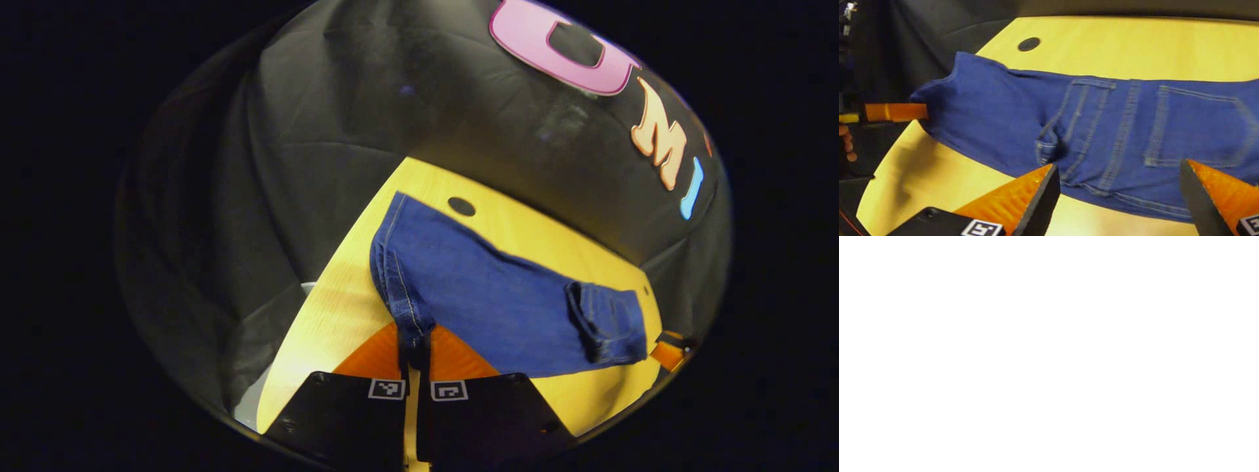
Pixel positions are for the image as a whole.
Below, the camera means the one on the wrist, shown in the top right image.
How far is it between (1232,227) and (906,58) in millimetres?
1118

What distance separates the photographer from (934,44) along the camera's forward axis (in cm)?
88.3

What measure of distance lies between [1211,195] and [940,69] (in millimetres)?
1109

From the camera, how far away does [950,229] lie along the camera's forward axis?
0.267ft

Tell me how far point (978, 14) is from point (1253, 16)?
0.770 m

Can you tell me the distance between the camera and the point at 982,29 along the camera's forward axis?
746 mm

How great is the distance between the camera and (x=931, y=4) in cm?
72.9

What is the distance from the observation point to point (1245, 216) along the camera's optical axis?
0.070 meters

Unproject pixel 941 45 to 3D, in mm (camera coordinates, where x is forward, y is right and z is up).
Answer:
(879, -445, 298)

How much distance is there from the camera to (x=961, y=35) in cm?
79.8

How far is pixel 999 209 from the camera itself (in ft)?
0.356

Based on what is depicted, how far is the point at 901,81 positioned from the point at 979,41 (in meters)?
0.460

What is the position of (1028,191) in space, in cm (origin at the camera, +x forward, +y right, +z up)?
(12.7, -1.2, -4.4)

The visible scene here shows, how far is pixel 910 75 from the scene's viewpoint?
94.9 cm

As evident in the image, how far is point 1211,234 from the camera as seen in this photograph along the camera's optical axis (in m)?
0.081

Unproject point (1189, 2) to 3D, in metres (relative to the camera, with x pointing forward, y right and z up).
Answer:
(0.407, 0.290, 0.278)
